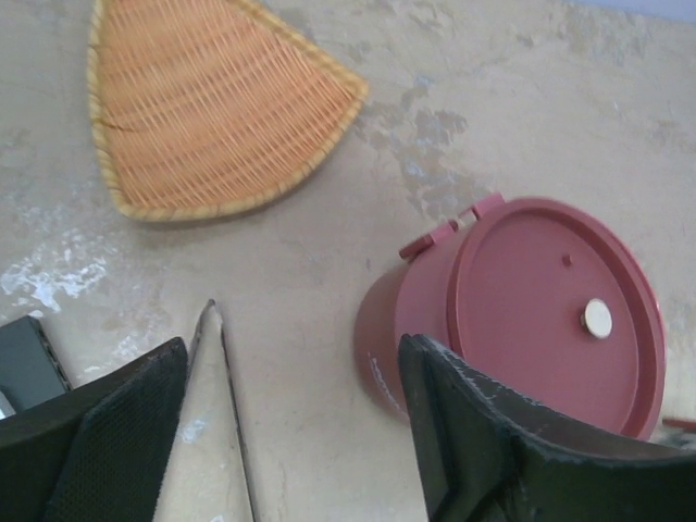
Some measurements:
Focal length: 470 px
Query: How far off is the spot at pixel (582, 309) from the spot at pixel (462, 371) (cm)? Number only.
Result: 19.2
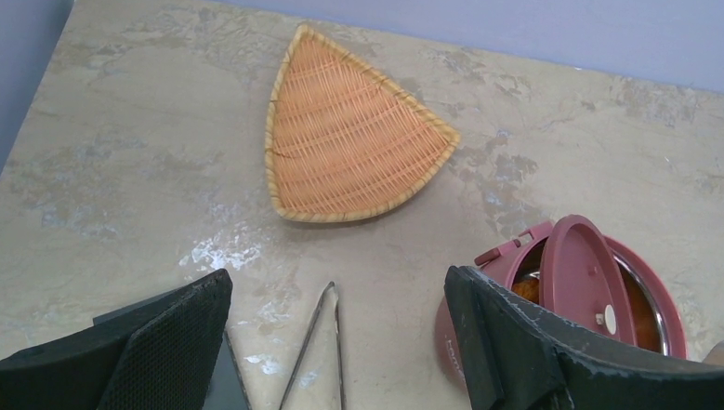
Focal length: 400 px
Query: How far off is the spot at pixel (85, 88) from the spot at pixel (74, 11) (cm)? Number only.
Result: 11.7
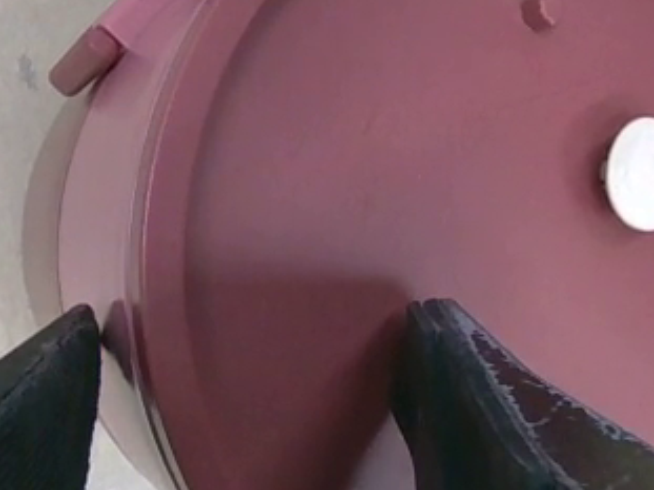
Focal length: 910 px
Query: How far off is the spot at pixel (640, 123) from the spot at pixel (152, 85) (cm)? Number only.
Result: 9.0
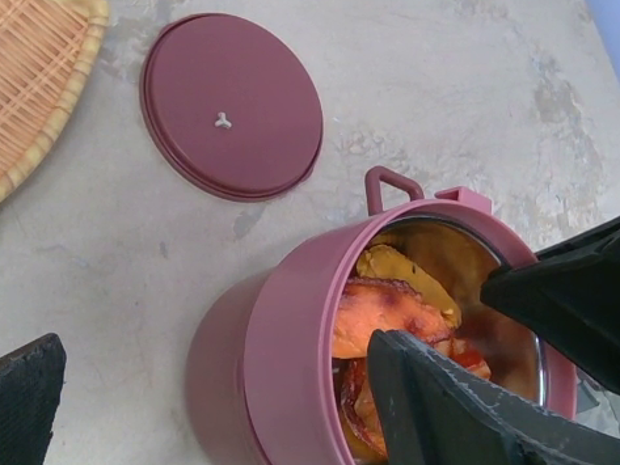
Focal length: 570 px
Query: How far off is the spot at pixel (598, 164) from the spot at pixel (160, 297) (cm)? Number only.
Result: 53.1
